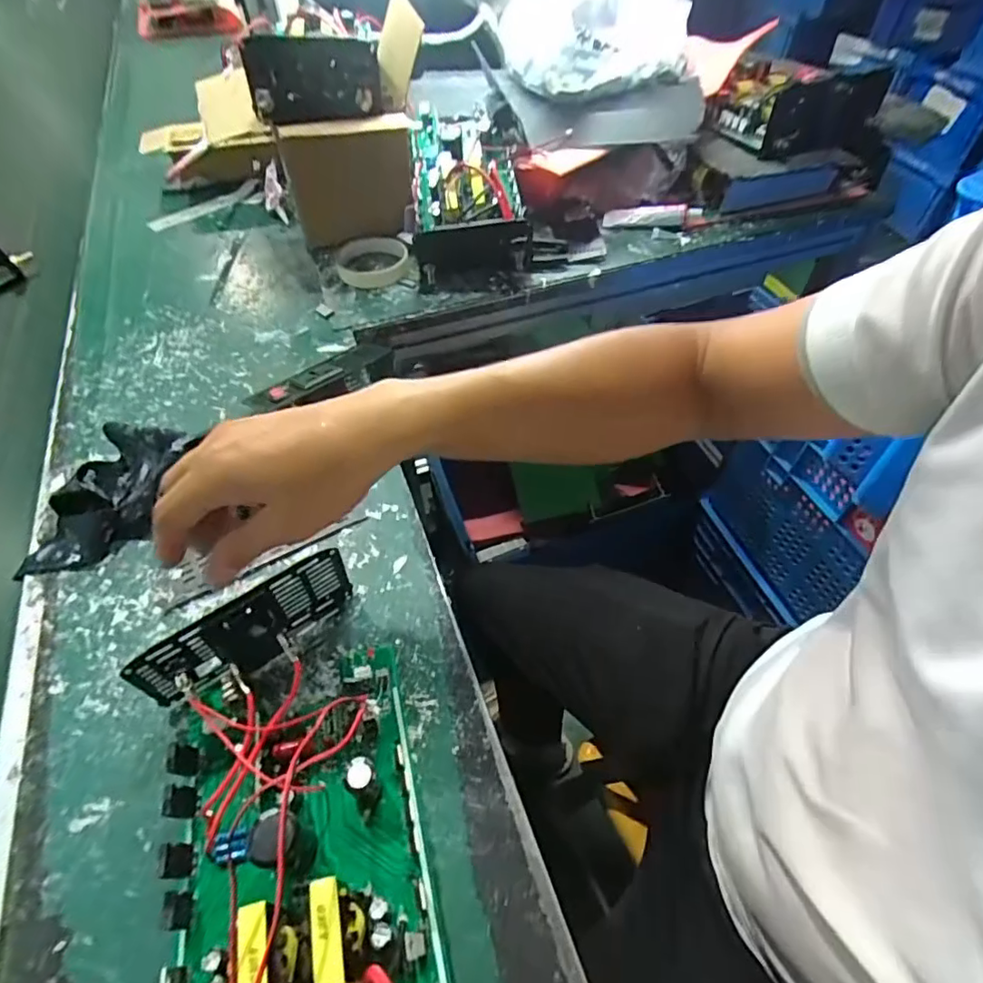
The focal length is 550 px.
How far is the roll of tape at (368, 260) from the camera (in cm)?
65.7
